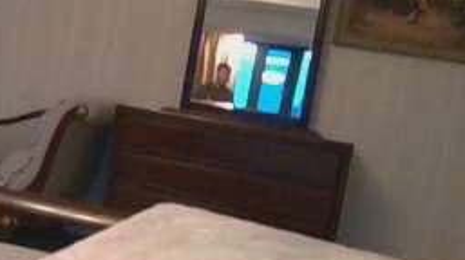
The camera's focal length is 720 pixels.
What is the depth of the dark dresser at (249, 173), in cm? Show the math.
Actual size ~ 110.6 cm
Edge pixels: (112, 155), (344, 187)
Size in pixels = sqrt((344 - 112)**2 + (187 - 155)**2) = 234 px
Depth = focal length * actual size / size in pixels = 720 * 110.6 / 234 = 340.3 cm
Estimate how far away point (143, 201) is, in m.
3.469
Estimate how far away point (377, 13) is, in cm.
369.3
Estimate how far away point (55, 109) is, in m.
3.503
